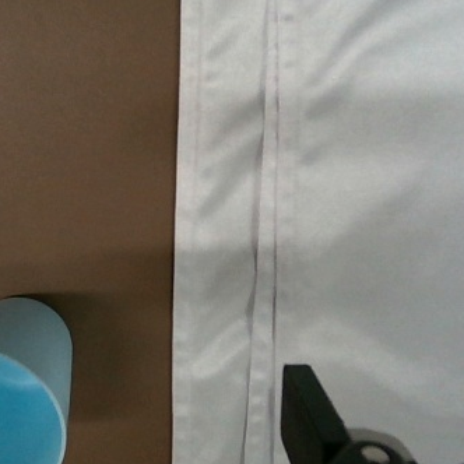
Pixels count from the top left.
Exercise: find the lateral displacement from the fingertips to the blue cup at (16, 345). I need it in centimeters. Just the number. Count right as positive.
-5.1

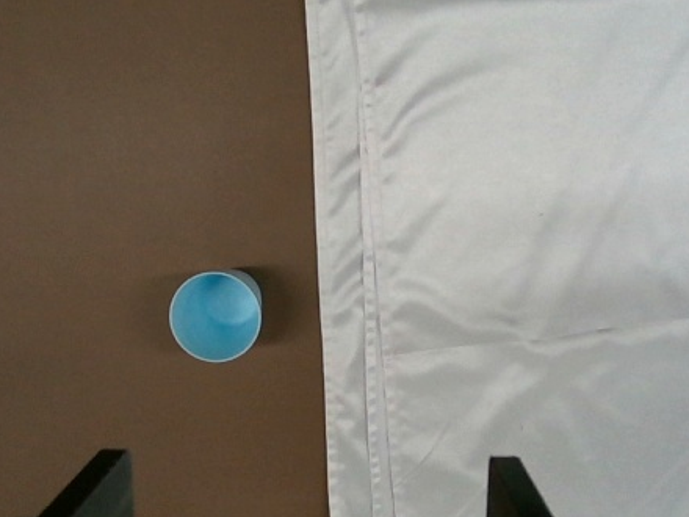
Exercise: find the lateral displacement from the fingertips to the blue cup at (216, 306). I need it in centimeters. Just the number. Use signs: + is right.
-11.7

